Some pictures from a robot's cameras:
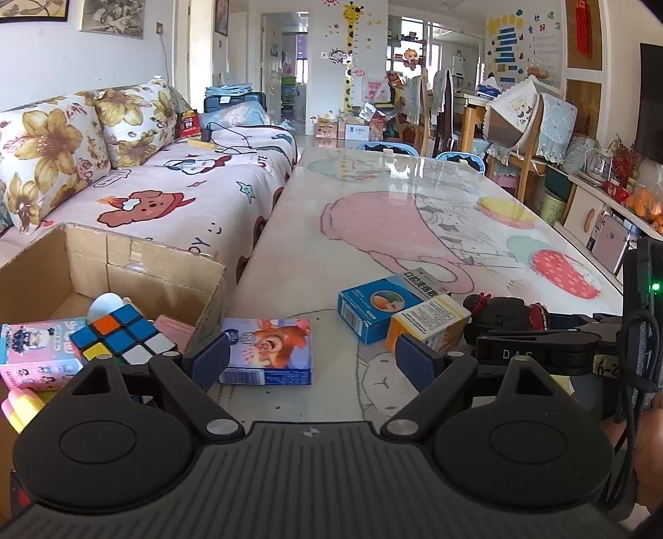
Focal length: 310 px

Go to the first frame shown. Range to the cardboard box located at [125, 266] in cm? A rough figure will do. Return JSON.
{"answer_cm": 25}
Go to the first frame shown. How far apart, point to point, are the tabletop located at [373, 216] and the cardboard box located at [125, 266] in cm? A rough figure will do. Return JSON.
{"answer_cm": 37}
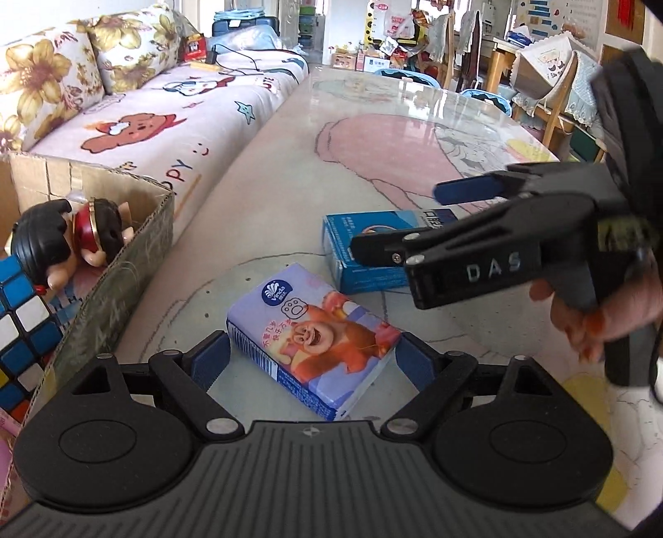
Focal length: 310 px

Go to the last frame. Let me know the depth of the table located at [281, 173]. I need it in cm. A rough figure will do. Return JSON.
{"answer_cm": 32}
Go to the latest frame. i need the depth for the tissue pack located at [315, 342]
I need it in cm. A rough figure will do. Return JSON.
{"answer_cm": 14}
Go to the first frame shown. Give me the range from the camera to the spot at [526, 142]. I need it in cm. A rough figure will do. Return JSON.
{"answer_cm": 149}
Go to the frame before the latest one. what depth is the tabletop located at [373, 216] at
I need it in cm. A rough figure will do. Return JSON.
{"answer_cm": 49}
